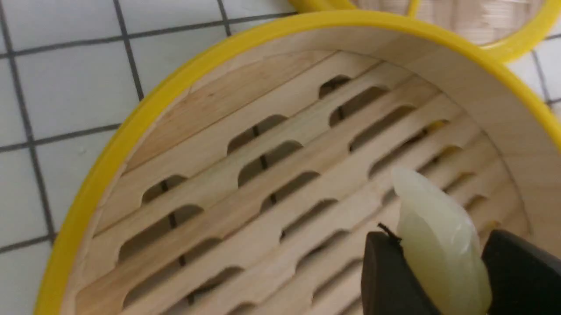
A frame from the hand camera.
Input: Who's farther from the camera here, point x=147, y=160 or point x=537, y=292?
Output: Farther: point x=147, y=160
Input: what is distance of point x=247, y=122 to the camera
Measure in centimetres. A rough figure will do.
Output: Approximately 19 cm.
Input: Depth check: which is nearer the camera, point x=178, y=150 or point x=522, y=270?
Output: The nearer one is point x=522, y=270.
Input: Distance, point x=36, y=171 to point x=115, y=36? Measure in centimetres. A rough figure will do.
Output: Around 8 cm, point to point.
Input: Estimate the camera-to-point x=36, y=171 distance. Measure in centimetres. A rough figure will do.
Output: 18 cm.
